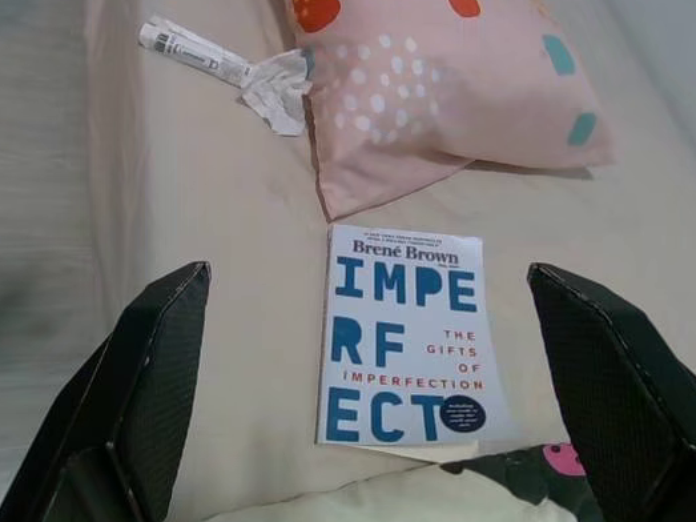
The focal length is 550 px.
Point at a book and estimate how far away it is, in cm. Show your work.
Position in the image: (405, 341)
Opposite edges: (323, 334), (491, 343)
Span in pixels = sqrt((491 - 323)^2 + (343 - 334)^2) = 168 px
True span: about 14.8 cm
Depth = focal length * true span / span in pixels = 550 * 14.8 / 168 = 48.5 cm
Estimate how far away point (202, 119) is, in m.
0.54
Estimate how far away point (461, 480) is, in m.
0.43
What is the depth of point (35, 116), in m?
0.96
